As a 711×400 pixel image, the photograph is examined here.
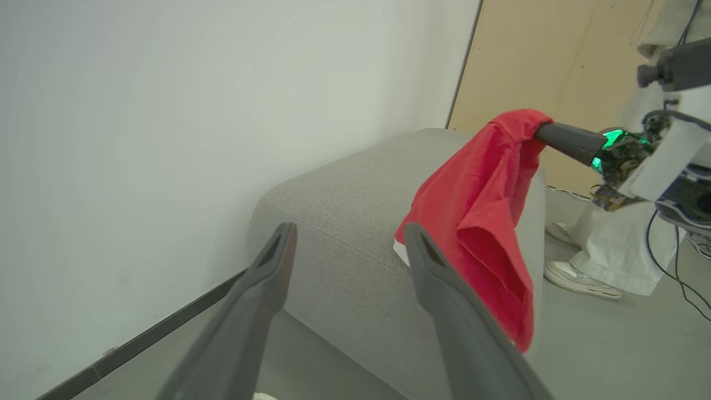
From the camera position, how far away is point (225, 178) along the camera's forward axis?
0.59 meters

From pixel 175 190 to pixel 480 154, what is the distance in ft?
1.71

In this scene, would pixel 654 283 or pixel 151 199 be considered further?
pixel 654 283

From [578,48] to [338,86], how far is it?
1.33 m

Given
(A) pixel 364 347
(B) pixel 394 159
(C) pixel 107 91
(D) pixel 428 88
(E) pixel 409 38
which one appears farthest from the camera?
(D) pixel 428 88

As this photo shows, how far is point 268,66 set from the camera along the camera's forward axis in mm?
570

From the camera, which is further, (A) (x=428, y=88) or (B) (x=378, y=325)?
(A) (x=428, y=88)

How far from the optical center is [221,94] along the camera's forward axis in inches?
20.15

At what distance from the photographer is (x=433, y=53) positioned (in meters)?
1.22

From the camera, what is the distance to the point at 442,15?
116.5 centimetres

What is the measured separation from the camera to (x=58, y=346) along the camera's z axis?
1.400ft

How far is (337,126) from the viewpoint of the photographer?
0.85 m

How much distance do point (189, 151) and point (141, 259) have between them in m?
0.22

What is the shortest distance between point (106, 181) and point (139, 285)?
228 millimetres

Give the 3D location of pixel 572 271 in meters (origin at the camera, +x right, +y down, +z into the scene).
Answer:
(0.746, 0.274, 0.911)

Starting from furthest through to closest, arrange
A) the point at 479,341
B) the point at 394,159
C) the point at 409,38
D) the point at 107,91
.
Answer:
the point at 409,38, the point at 394,159, the point at 107,91, the point at 479,341

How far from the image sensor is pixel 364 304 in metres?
0.43

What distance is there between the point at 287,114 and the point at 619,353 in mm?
1072

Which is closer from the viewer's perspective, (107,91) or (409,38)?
(107,91)

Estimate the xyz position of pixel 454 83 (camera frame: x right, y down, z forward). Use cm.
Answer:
(60.1, -65.3, 162.9)

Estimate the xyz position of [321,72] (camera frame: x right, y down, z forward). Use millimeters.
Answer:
(-84, -307, 700)

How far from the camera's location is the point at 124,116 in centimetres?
39.8

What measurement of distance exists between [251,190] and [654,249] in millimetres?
1116
